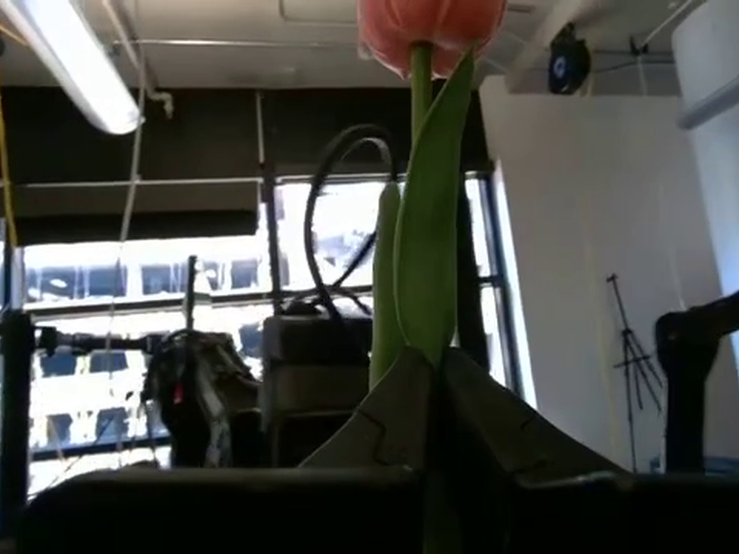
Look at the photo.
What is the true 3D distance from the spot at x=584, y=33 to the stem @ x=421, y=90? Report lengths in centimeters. ~291.0cm
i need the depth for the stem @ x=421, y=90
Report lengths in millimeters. ~120mm
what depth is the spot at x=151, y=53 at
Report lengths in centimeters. ~257.0cm
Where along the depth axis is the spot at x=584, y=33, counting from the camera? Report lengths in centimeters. ~252.4cm
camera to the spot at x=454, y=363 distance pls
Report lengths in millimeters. ~92mm
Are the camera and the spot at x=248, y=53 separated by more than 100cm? Yep
